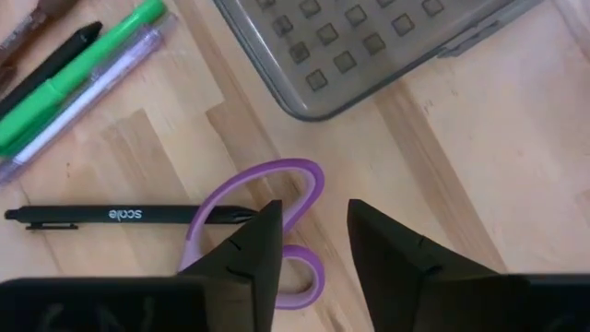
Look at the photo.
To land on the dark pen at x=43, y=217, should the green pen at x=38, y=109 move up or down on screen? Down.
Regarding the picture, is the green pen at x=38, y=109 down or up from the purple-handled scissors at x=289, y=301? Up.
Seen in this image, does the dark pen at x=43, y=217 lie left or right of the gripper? Left.
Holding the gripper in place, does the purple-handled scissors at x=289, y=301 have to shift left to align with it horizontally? No.
